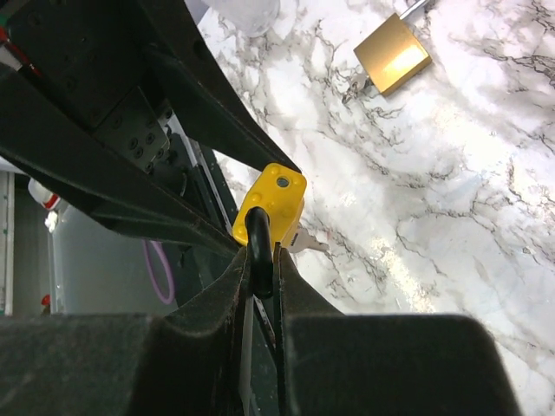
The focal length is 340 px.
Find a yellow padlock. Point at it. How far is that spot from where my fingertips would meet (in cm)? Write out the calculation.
Where the fingertips would meet: pixel (265, 254), depth ≈ 14.9 cm
Yellow padlock: pixel (278, 190), depth ≈ 16.5 cm
Forward = object depth - fingertip depth = 16.5 - 14.9 = 1.6 cm
Right of the fingertips ≈ 0.6 cm
Down from the fingertips ≈ -2.9 cm
Total distance = √(forward² + right² + down²) = √(1.6² + 0.6² + (-2.9)²) = 3.4 cm
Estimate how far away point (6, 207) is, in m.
2.158
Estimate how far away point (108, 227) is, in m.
0.177
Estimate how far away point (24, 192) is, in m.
2.619
